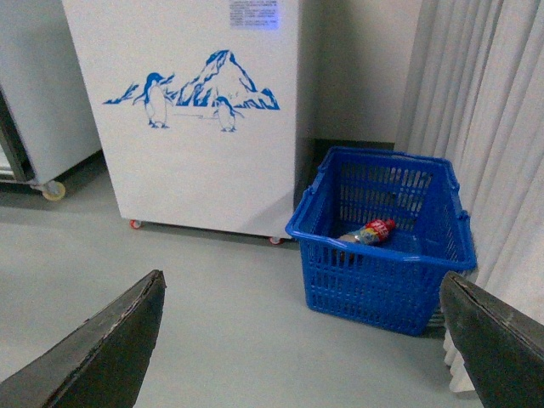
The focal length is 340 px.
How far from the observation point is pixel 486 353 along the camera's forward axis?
82mm

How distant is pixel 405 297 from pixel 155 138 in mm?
681

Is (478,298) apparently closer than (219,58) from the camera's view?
Yes

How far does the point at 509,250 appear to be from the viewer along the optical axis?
1.540 feet

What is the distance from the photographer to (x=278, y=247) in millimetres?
960

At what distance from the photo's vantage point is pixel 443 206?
30.30 inches

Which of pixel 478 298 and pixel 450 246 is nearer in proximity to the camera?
pixel 478 298

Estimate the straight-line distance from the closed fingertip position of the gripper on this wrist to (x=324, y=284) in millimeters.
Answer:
652

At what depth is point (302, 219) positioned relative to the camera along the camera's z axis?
0.696 meters

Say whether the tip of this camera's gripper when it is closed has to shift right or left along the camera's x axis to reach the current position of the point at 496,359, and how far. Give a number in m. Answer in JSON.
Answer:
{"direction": "right", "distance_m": 0.045}

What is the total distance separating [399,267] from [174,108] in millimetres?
600

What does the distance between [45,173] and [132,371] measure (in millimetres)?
1270

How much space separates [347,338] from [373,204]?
1.363 ft

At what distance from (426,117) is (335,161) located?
0.316m

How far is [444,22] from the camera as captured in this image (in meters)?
0.858

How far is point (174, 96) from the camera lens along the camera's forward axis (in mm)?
772

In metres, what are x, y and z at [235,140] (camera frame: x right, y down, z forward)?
(-0.087, -0.161, 0.808)

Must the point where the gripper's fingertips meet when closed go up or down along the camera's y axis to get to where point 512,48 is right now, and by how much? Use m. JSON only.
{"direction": "up", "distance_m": 0.259}

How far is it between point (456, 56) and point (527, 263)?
1.920ft

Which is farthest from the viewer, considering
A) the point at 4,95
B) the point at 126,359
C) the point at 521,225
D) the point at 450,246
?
the point at 4,95

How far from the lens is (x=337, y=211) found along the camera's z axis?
102.4cm

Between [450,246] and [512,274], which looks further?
[450,246]

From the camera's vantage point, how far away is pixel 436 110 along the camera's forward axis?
923 mm

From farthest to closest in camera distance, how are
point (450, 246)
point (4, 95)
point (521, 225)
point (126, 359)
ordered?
1. point (4, 95)
2. point (450, 246)
3. point (521, 225)
4. point (126, 359)

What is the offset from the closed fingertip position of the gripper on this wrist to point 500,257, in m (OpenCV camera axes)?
(0.327, 0.050, 0.393)

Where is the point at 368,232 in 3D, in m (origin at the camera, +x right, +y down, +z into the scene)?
(0.264, 0.067, 0.928)

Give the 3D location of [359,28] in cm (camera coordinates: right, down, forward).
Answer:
(25.3, -52.4, 97.9)
